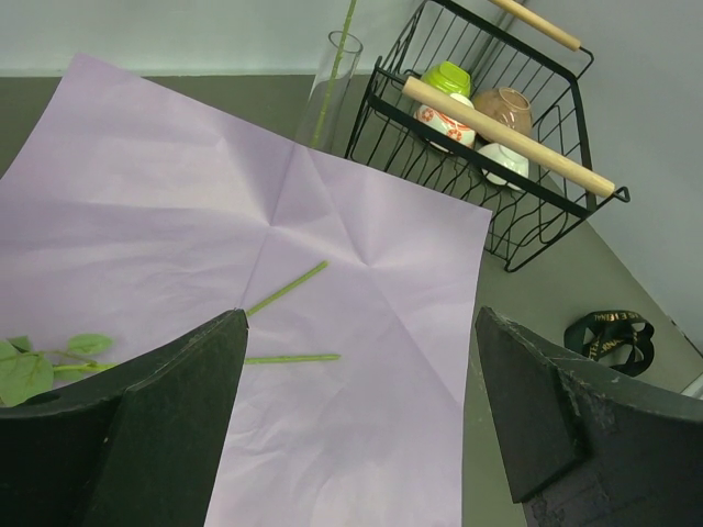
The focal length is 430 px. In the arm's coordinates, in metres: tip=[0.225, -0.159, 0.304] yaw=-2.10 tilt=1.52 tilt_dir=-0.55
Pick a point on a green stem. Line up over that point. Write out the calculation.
Green stem: pixel (321, 266)
Going straight down, the gripper lands at: (249, 475)
Error right in the image ≈ 0.048 m
Error up in the image ≈ 0.232 m
Image right, in the arm's axes = (cos(yaw), sin(yaw)) = (cos(-2.10), sin(-2.10)) = (-0.505, -0.863)
Image up, in the arm's axes = (-sin(yaw), cos(yaw)) = (0.863, -0.505)
Move = error right × image right + error up × image up = 0.048 × (-0.505, -0.863) + 0.232 × (0.863, -0.505) = (0.176, -0.159) m
Target = tip + move = (0.225, -0.159) + (0.176, -0.159) = (0.401, -0.318) m
Distance to move = √(0.176² + (-0.159)²) = 0.237 m
Lined up before moving (within 0.02 m)? 0.237 ≥ 0.02, so no
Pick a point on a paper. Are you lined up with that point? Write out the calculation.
Paper: pixel (157, 213)
Going straight down, the gripper lands at: (249, 475)
Error right in the image ≈ -0.144 m
Error up in the image ≈ 0.254 m
Image right, in the arm's axes = (cos(yaw), sin(yaw)) = (cos(-2.10), sin(-2.10)) = (-0.505, -0.863)
Image up, in the arm's axes = (-sin(yaw), cos(yaw)) = (0.863, -0.505)
Move = error right × image right + error up × image up = -0.144 × (-0.505, -0.863) + 0.254 × (0.863, -0.505) = (0.292, -0.004) m
Target = tip + move = (0.225, -0.159) + (0.292, -0.004) = (0.517, -0.163) m
Distance to move = √(0.292² + (-0.004)²) = 0.292 m
Lined up (within 0.02 m)? 0.292 ≥ 0.02, so no
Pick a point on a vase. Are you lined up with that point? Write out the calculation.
Vase: pixel (315, 129)
Going straight down, the gripper lands at: (249, 475)
Error right in the image ≈ 0.004 m
Error up in the image ≈ 0.331 m
Image right, in the arm's axes = (cos(yaw), sin(yaw)) = (cos(-2.10), sin(-2.10)) = (-0.505, -0.863)
Image up, in the arm's axes = (-sin(yaw), cos(yaw)) = (0.863, -0.505)
Move = error right × image right + error up × image up = 0.004 × (-0.505, -0.863) + 0.331 × (0.863, -0.505) = (0.284, -0.171) m
Target = tip + move = (0.225, -0.159) + (0.284, -0.171) = (0.509, -0.330) m
Distance to move = √(0.284² + (-0.171)²) = 0.332 m
Lined up (within 0.02 m)? 0.332 ≥ 0.02, so no
